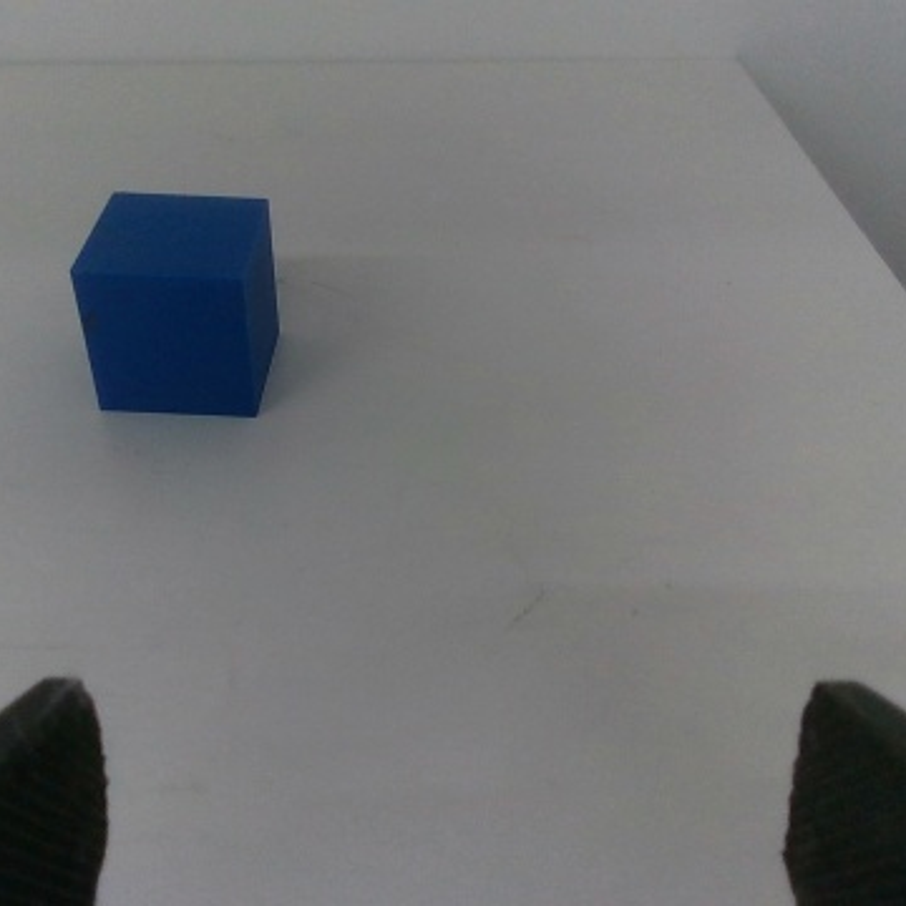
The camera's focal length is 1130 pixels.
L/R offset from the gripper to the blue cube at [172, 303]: 7.2 centimeters to the left.
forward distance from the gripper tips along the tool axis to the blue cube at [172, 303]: 23.2 centimeters.
